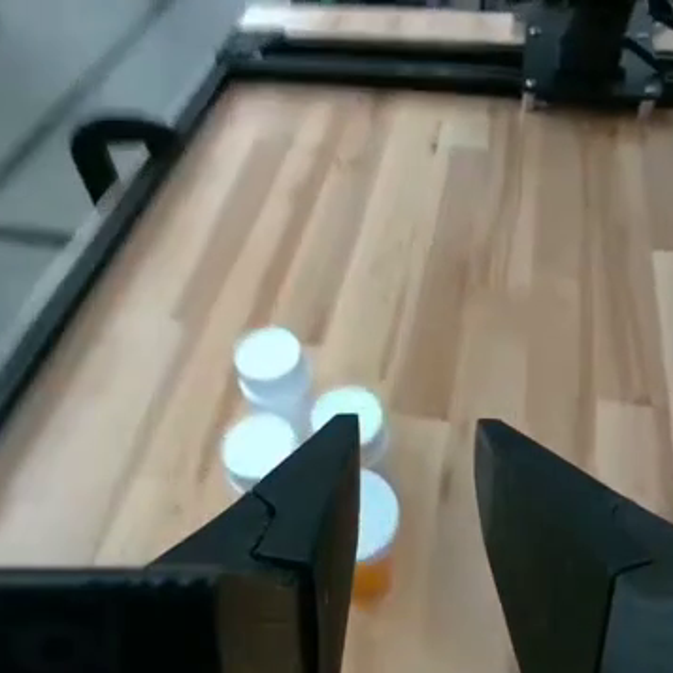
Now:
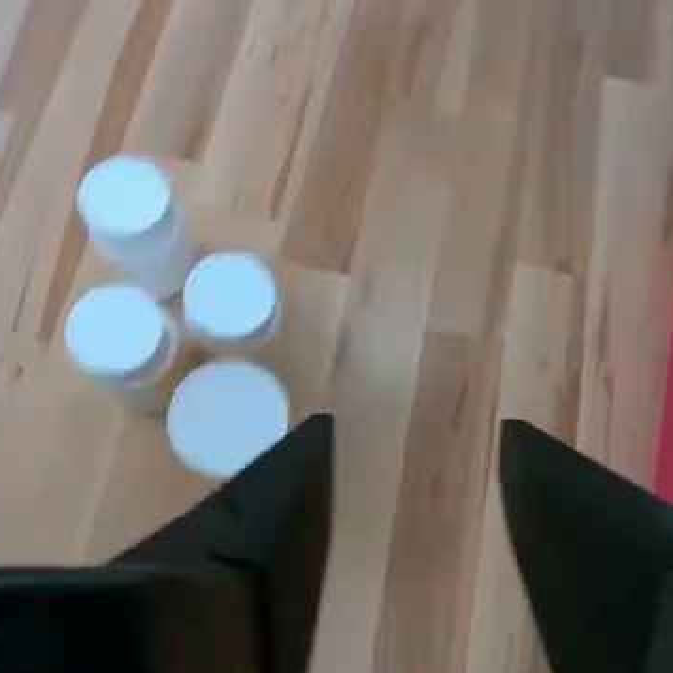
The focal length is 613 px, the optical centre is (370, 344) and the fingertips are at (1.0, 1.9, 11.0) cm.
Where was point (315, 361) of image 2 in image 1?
[423, 487]
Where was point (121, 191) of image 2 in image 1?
[266, 347]
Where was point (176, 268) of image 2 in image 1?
[305, 414]
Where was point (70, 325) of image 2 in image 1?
[226, 447]
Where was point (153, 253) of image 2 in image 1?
[290, 398]
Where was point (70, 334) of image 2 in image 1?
[226, 453]
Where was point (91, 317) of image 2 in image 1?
[242, 438]
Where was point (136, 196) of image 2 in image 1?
[277, 351]
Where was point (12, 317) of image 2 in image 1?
[174, 470]
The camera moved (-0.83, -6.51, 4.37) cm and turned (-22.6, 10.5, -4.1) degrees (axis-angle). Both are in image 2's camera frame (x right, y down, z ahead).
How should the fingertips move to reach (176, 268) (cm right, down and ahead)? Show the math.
In image 1: (305, 414)
Lens distortion: small
Without the rotation = (305, 414) rotated by (22.6, -10.5, 4.1) degrees = (186, 155)
Disparity in y = 155 - 268 = -113 px
Pixels from centre = 155 - 344 = -189 px
Depth = (focal length · move down - pixels from centre · move ahead) / disparity = (613 · (-6.51) - (-189) · 4.37) / (-113) = (-3990.63 - (-825.93)) / (-113) = -3164.7 / (-113) = 28.0 cm
Right of the camera = (x - centre x) · depth / focal length = (176 - 370) · 28.0 / 613 = -8.9 cm
Down from the camera = (y - centre y) · depth / focal length = (268 - 344) · 28.0 / 613 = -3.5 cm
From the fingertips = (right, down, depth) - fingertips = (-8.9, -3.5, 28.0) - (1.0, 1.9, 11.0) = (-9.9, -5.4, 17.0) cm
Between the fingers? no
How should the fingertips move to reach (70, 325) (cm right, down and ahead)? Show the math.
In image 1: (226, 447)
Lens distortion: small
Without the rotation = (226, 447) rotated by (22.6, -10.5, 4.1) degrees = (97, 184)
Disparity in y = 184 - 325 = -141 px
Pixels from centre = 184 - 344 = -160 px
Depth = (focal length · move down - pixels from centre · move ahead) / disparity = (613 · (-6.51) - (-160) · 4.37) / (-141) = (-3990.63 - (-699.2)) / (-141) = -3291.43 / (-141) = 23.3 cm
Right of the camera = (x - centre x) · depth / focal length = (70 - 370) · 23.3 / 613 = -11.4 cm
Down from the camera = (y - centre y) · depth / focal length = (325 - 344) · 23.3 / 613 = -0.7 cm
From the fingertips = (right, down, depth) - fingertips = (-11.4, -0.7, 23.3) - (1.0, 1.9, 11.0) = (-12.4, -2.6, 12.3) cm
Between the fingers? no
